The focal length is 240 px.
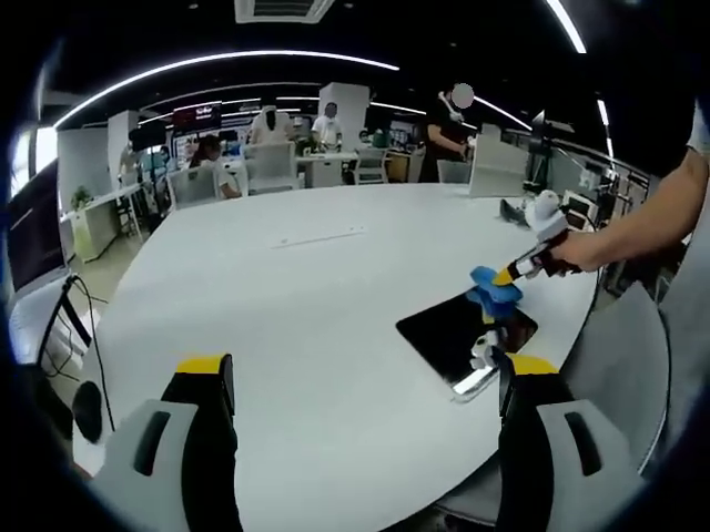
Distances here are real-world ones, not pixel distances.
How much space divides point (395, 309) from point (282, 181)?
1.699 meters

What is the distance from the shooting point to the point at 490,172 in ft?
3.853

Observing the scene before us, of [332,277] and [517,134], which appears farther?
[517,134]

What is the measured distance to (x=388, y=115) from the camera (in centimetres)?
363.8

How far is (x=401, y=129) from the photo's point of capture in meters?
5.363

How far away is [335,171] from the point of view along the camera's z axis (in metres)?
2.866

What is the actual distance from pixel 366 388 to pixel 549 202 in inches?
15.43

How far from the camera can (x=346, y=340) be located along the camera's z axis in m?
0.333

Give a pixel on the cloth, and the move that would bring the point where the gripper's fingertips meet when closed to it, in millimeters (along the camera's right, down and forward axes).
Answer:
[490, 290], offset (238, 3, 270)

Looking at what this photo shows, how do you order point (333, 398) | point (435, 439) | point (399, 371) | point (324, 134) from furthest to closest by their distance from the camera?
point (324, 134)
point (399, 371)
point (333, 398)
point (435, 439)

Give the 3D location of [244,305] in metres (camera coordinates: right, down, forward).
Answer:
(-0.222, 0.079, 0.388)

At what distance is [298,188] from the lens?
182.5 centimetres

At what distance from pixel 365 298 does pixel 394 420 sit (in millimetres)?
233

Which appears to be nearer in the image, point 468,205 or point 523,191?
point 468,205

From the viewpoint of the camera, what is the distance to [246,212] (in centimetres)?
88.9

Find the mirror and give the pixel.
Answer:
(459, 333)

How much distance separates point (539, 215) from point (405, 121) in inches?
244.60

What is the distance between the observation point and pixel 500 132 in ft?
15.922

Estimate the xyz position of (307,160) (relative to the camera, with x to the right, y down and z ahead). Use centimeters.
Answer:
(-73.3, -131.0, 274.6)
